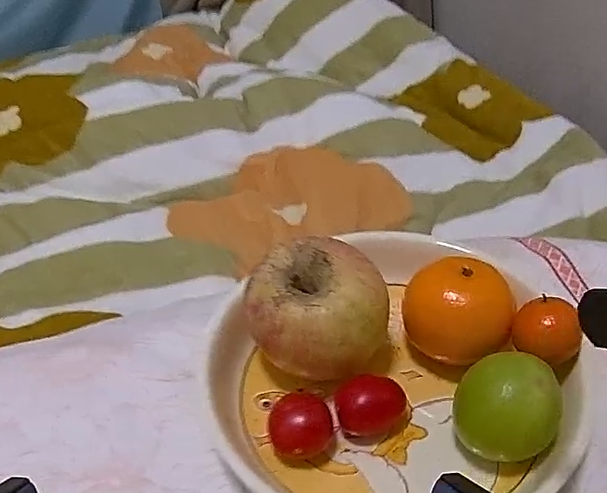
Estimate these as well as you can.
Prompt: Find the distance between pixel (499, 449) and the camera. (in inches)
Response: 11.0 inches

Prompt: Roughly how far is pixel (535, 170) from pixel (522, 430) in the actual scene in inches?
Response: 22.6 inches

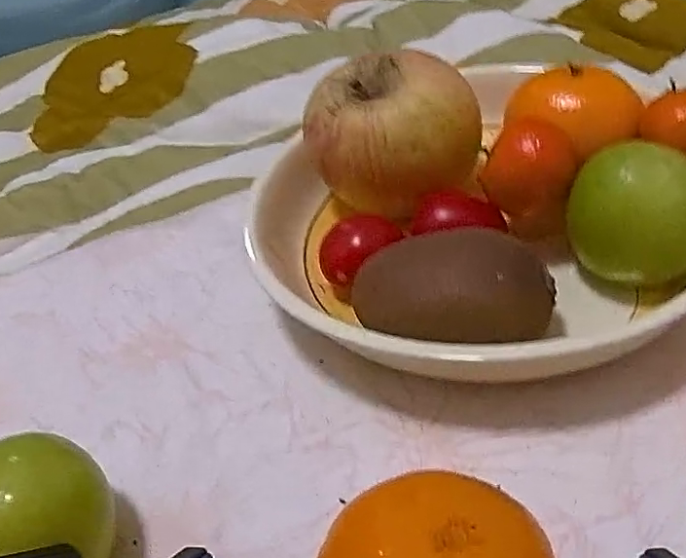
Prompt: Find the distance between pixel (432, 513) and the camera. (in inches)
Response: 6.2 inches

Prompt: Roughly how far is pixel (432, 513) from pixel (7, 213) in the actual scene in inches?
Response: 29.9 inches

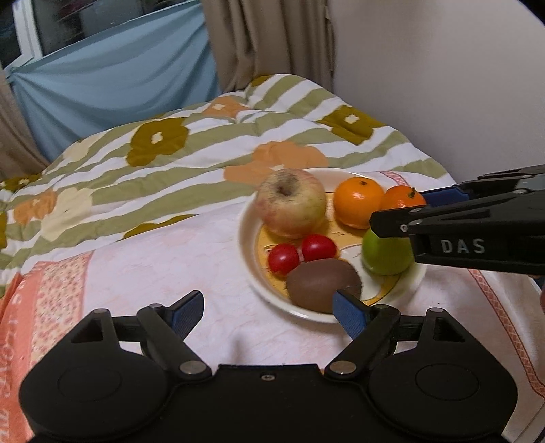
Prompt: Find the distance between pixel (276, 214) and the camera. (in inches)
Response: 9.3 inches

Prompt: Roughly how far is pixel (79, 384) from pixel (415, 170) in the actual scene in inches?
Response: 28.3 inches

